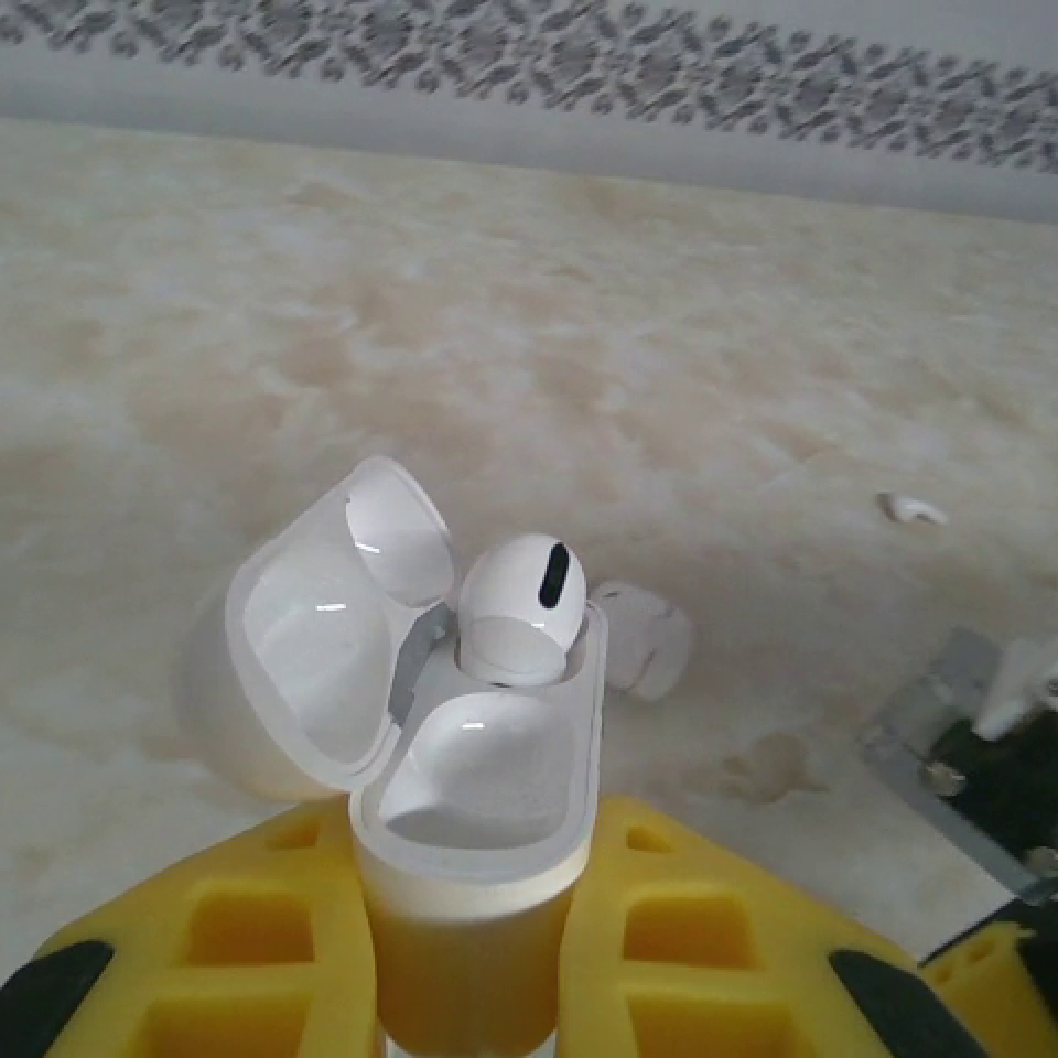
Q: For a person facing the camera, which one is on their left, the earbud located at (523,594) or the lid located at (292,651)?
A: the earbud
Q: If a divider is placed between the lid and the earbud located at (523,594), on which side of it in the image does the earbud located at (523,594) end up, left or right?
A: right
